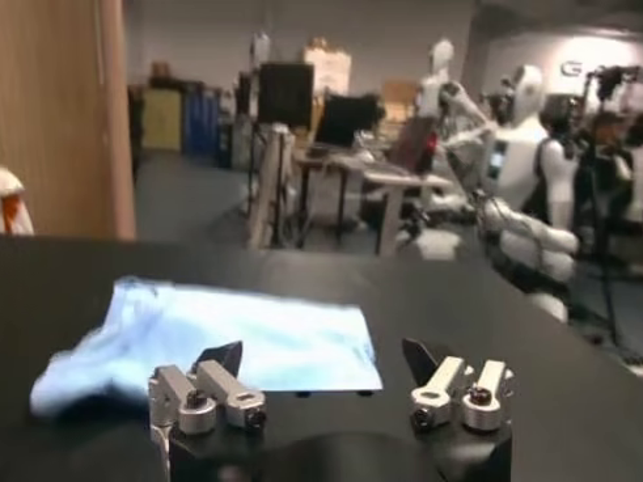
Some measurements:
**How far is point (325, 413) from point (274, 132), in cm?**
Approx. 235.8 cm

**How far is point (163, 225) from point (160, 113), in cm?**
Approx. 410.8 cm

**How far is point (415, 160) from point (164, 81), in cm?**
Approx. 642.4 cm

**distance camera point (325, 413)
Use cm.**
Approx. 37.5 cm

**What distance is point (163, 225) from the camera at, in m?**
Approx. 3.613 m

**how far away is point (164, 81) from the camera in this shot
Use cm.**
Approx. 701.9 cm

